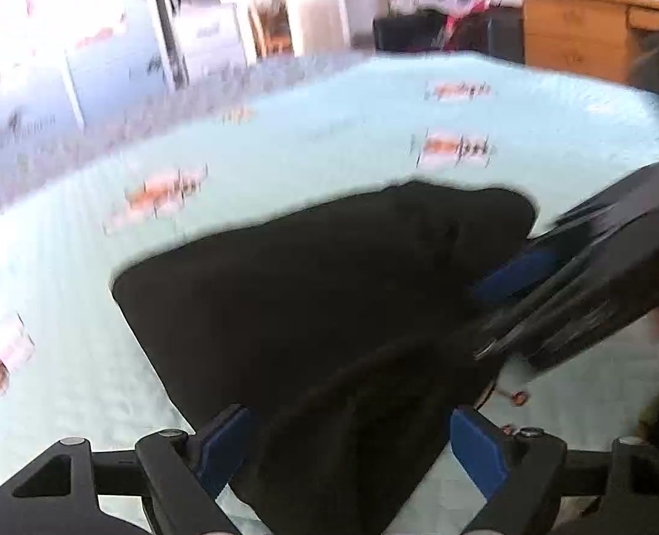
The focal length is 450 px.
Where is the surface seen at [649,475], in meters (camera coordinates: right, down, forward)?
(0.066, 0.042, 0.068)

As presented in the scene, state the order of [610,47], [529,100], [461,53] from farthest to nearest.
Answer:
1. [461,53]
2. [610,47]
3. [529,100]

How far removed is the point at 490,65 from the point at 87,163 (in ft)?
3.11

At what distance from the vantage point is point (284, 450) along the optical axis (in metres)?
0.18

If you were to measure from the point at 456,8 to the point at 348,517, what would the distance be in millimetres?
2259

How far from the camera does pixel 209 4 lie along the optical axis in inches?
84.38

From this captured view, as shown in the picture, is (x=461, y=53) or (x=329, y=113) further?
(x=461, y=53)

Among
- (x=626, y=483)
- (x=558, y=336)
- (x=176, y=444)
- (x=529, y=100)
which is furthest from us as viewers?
(x=529, y=100)

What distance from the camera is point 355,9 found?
251.2cm

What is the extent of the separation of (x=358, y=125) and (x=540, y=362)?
0.59 m

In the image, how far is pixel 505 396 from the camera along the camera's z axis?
0.23 meters

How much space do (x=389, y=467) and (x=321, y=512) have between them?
42 millimetres

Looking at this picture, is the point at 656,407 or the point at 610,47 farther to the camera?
the point at 610,47

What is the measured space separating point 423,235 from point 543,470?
223mm

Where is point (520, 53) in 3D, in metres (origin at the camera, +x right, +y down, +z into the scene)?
(0.683, -0.797, 1.412)

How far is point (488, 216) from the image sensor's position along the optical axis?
29.9cm

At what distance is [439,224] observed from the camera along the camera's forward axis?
297mm

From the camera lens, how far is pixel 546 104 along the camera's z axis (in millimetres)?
672

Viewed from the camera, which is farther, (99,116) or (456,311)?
(99,116)

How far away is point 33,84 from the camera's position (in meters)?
1.78

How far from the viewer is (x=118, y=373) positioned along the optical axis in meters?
0.30

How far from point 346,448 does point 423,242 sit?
0.15m

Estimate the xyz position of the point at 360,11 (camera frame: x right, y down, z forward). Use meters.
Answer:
(0.175, -1.623, 2.521)
